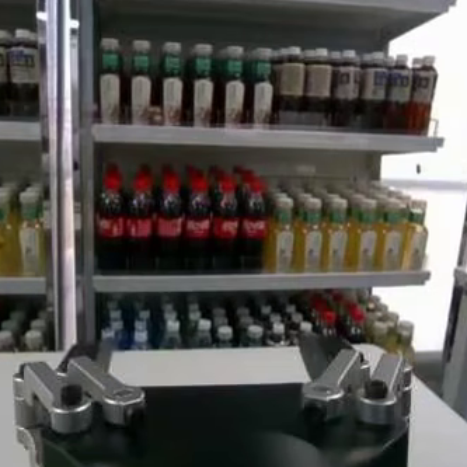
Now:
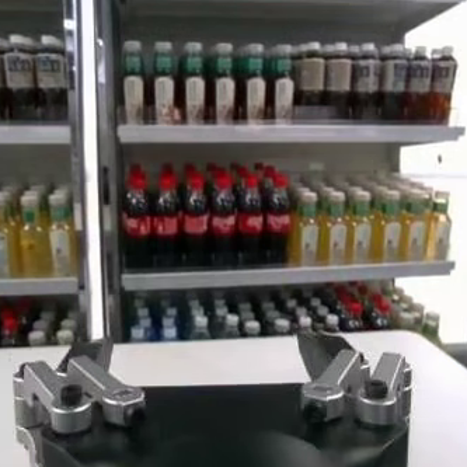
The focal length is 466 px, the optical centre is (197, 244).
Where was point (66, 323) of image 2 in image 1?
[36, 323]
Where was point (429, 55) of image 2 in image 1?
[410, 64]
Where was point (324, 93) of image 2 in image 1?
[304, 98]
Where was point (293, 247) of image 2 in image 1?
[268, 253]
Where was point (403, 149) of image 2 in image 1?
[383, 158]
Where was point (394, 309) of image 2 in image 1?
[369, 318]
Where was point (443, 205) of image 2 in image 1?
[420, 215]
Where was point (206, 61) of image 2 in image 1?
[185, 61]
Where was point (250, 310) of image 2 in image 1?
[223, 315]
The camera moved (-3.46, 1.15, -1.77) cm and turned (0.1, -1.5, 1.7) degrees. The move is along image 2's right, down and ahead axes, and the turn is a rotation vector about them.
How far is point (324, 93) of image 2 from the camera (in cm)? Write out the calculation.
Match in image 1: (304, 98)
Lens distortion: small
Without the rotation = (304, 98) rotated by (-0.1, 1.5, -1.7) degrees = (312, 95)
Parallax in x = 312 - 324 = -12 px
Pixels from centre = 312 - 197 = 115 px
Depth = (focal length * move right - pixels from centre * move ahead) / parallax = (466 * (-3.46) - 115 * (-1.77)) / (-12) = (-1612.36 - (-203.55)) / (-12) = -1408.81 / (-12) = 117.4 cm
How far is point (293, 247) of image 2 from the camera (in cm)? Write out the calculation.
Match in image 1: (268, 253)
Lens distortion: small
Without the rotation = (268, 253) rotated by (-0.1, 1.5, -1.7) degrees = (281, 252)
Parallax in x = 281 - 293 = -12 px
Pixels from centre = 281 - 197 = 84 px
Depth = (focal length * move right - pixels from centre * move ahead) / parallax = (466 * (-3.46) - 84 * (-1.77)) / (-12) = (-1612.36 - (-148.68)) / (-12) = -1463.68 / (-12) = 122.0 cm
